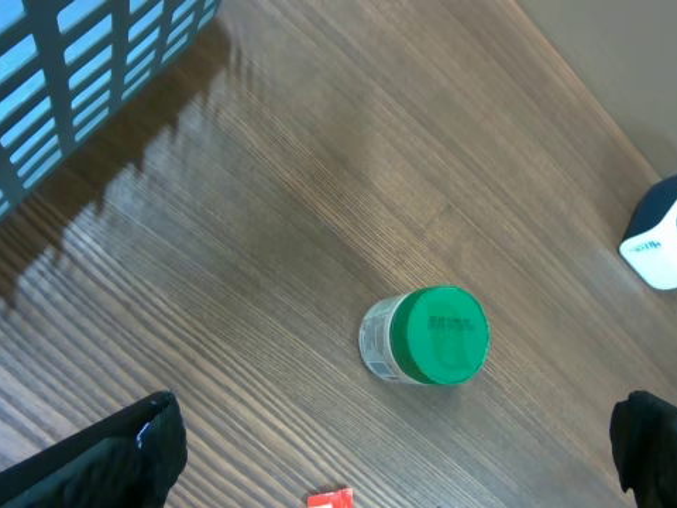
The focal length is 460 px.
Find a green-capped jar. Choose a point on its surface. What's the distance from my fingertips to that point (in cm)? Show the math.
Where the fingertips would meet: at (401, 417), depth ~ 9.5 cm
Green-capped jar: at (425, 329), depth ~ 29.5 cm
Forward = object depth - fingertip depth = 29.5 - 9.5 = 20.0 cm
Right of the fingertips ~ 1.3 cm
Down from the fingertips ~ 1.4 cm
Distance = sqrt(forward**2 + right**2 + down**2) = sqrt(20.0**2 + 1.3**2 + 1.4**2) = 20.1 cm
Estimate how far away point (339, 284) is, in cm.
36.3
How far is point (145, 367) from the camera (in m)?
0.29
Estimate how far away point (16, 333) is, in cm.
26.2
